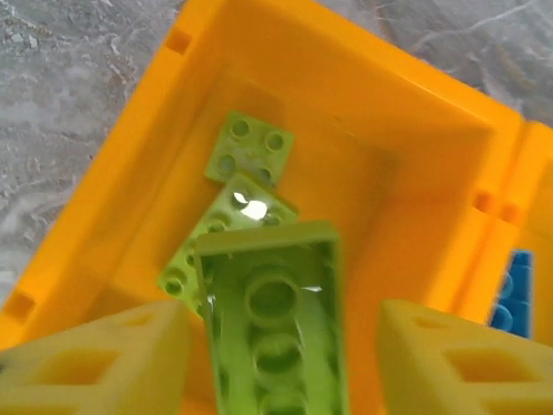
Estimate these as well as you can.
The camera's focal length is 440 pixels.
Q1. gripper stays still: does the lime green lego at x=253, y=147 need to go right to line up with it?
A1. yes

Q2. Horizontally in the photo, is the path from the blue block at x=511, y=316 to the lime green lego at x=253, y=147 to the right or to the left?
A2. left

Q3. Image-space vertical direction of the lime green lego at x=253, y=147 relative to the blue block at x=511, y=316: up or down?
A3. up

